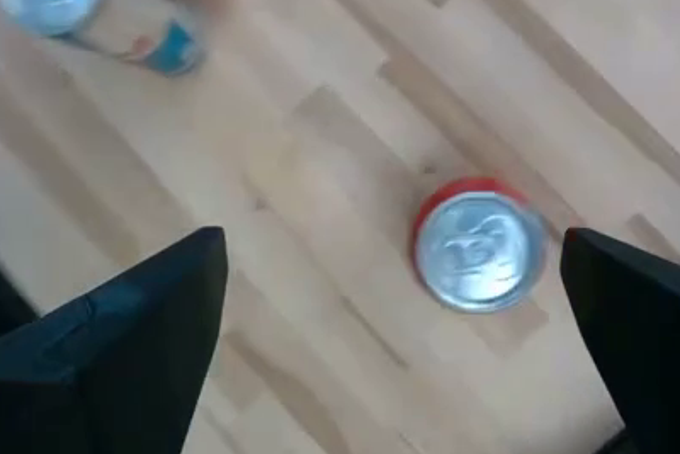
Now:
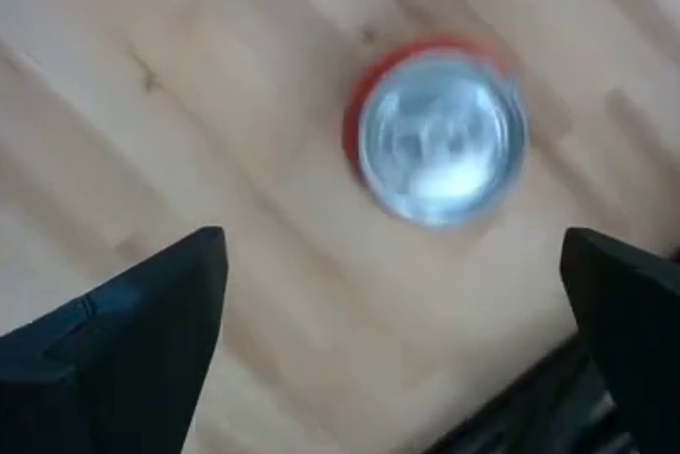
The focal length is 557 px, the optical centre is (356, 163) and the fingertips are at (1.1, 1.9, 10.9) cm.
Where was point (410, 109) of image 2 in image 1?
[456, 227]
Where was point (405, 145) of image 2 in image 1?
[451, 254]
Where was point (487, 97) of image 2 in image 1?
[512, 220]
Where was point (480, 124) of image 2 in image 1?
[507, 239]
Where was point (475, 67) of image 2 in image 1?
[505, 197]
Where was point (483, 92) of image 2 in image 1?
[510, 216]
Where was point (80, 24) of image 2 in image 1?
[212, 160]
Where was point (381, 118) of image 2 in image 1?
[435, 233]
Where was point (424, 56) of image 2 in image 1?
[468, 189]
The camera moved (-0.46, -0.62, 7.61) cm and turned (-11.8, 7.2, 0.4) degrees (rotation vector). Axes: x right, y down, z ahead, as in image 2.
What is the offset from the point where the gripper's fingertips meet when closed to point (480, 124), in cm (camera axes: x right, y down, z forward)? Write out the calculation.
In image 1: (507, 239)
Lens distortion: small
With the camera's turn undone = (507, 239) rotated by (11.8, -7.2, -0.4) degrees = (433, 122)
Parallax in x = 433 - 480 = -47 px
Pixels from centre = 433 - 356 = 77 px
Depth = (focal length * move right - pixels from centre * move ahead) / parallax = (557 * (-0.46) - 77 * 7.61) / (-47) = (-256.22 - 585.97) / (-47) = -842.19 / (-47) = 17.9 cm
Right of the camera = (x - centre x) * depth / focal length = (480 - 356) * 17.9 / 557 = 4.0 cm
Down from the camera = (y - centre y) * depth / focal length = (124 - 163) * 17.9 / 557 = -1.3 cm
From the fingertips = (right, down, depth) - fingertips = (4.0, -1.3, 17.9) - (1.1, 1.9, 10.9) = (2.9, -3.2, 7.0) cm
Between the fingers? no
